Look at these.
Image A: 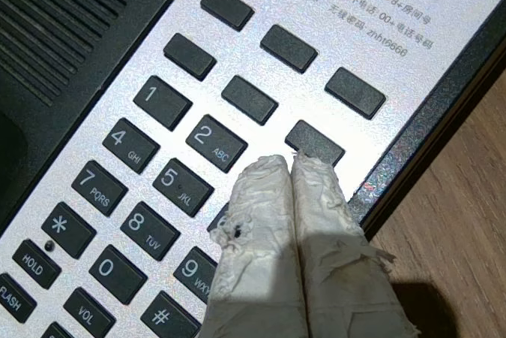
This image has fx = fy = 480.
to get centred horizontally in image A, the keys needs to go right.
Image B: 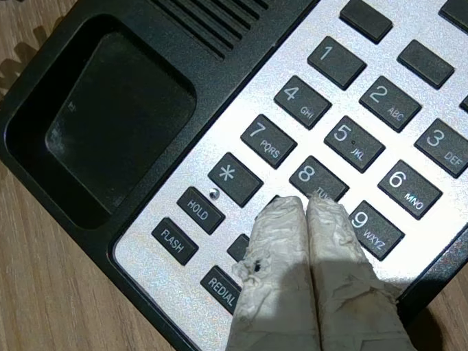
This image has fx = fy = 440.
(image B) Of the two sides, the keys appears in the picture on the right.
